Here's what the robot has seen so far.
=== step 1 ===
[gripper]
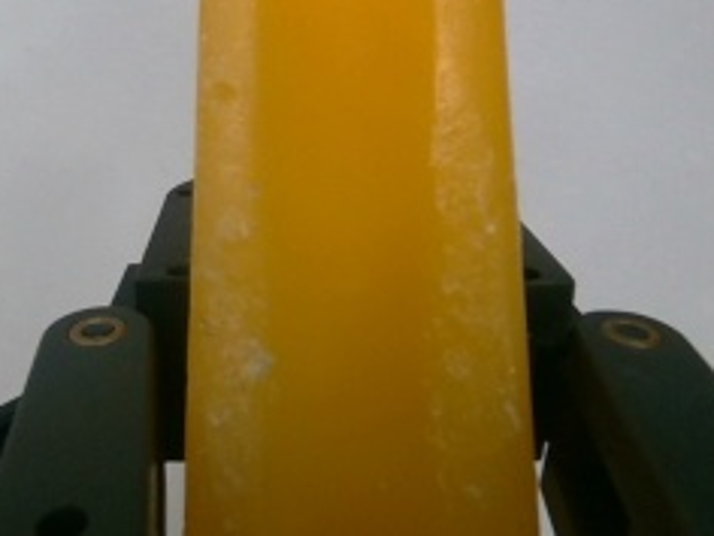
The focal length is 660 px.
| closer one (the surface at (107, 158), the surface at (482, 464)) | The surface at (482, 464) |
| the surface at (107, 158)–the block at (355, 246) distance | 16 centimetres |
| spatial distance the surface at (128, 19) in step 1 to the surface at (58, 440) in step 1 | 19 centimetres |
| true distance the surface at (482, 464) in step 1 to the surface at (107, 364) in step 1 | 4 centimetres |
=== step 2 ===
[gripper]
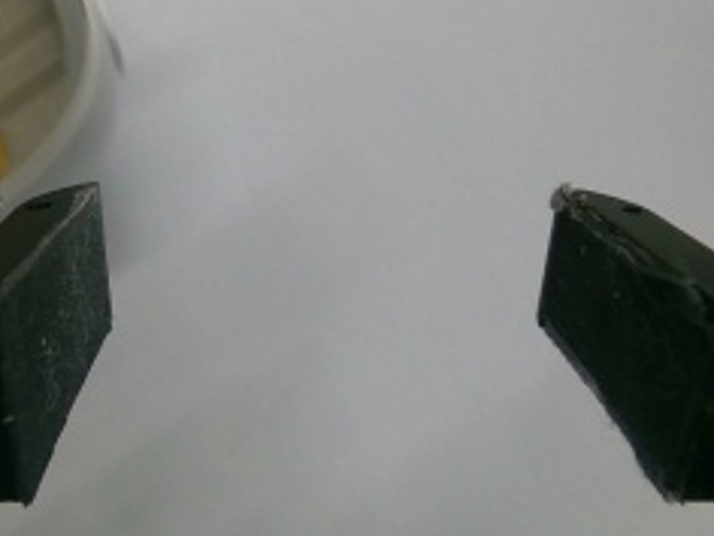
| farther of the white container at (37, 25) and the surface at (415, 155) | The surface at (415, 155) |
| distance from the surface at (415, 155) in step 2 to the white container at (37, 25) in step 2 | 13 centimetres |
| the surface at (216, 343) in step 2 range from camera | 19 centimetres |
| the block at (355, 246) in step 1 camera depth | 7 centimetres |
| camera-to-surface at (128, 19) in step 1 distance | 21 centimetres |
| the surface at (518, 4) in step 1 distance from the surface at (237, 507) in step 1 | 22 centimetres |
